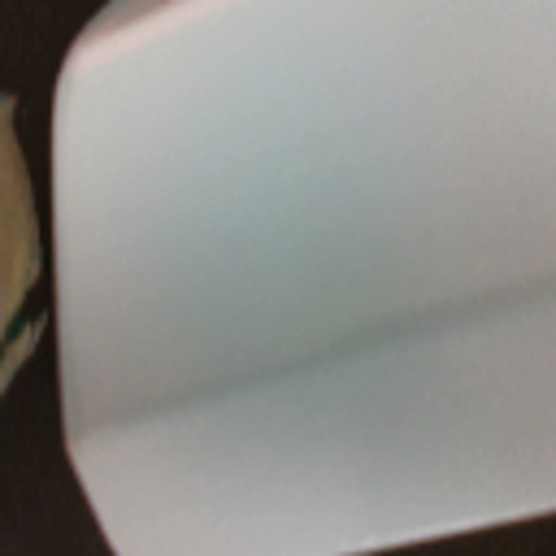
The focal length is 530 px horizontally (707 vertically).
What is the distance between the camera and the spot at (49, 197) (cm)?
9.0 cm
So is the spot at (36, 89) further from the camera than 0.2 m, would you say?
nope
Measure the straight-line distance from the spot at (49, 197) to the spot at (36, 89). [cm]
1.3 cm
